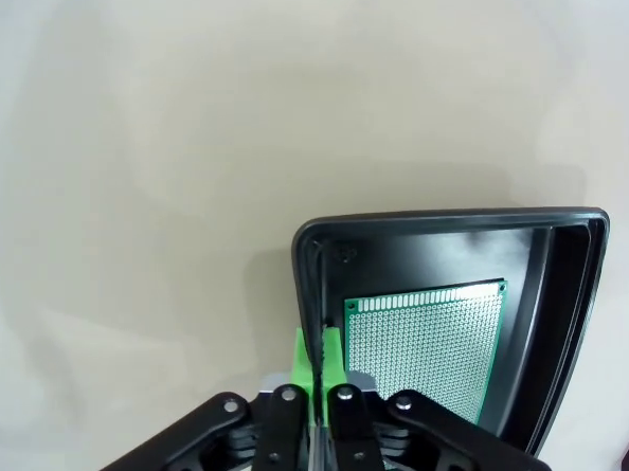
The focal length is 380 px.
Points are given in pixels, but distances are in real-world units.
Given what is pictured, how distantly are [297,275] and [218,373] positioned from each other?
81mm

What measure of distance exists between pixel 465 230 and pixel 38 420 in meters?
0.249

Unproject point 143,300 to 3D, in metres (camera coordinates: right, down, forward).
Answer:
(-0.073, 0.028, 0.150)

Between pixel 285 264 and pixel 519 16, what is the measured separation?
0.492ft

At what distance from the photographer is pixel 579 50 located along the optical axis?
5.44 inches

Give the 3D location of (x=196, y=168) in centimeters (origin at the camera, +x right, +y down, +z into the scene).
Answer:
(-4.4, -2.5, 13.8)

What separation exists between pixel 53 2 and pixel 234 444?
0.176 meters

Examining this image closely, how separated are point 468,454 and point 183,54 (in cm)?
15.6

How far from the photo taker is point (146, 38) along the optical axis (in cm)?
12.0

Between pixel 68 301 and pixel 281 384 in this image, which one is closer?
pixel 281 384

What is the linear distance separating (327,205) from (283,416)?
3.17 inches

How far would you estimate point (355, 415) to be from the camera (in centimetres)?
9.7

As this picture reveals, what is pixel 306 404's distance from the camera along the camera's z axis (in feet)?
0.348

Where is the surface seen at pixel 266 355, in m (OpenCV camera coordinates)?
(-0.022, 0.054, 0.165)

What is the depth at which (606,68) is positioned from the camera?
0.142 meters

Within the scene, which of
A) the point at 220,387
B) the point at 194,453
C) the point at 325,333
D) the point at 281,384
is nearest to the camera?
the point at 194,453

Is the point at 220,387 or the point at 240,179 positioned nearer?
the point at 240,179

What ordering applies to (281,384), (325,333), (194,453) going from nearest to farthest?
1. (194,453)
2. (281,384)
3. (325,333)

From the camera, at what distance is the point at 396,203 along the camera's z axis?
0.494ft

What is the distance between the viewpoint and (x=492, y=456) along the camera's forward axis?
3.00 inches

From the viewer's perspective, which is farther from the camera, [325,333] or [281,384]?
[325,333]

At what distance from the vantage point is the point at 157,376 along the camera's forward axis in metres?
0.163

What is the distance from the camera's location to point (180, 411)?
0.558 feet
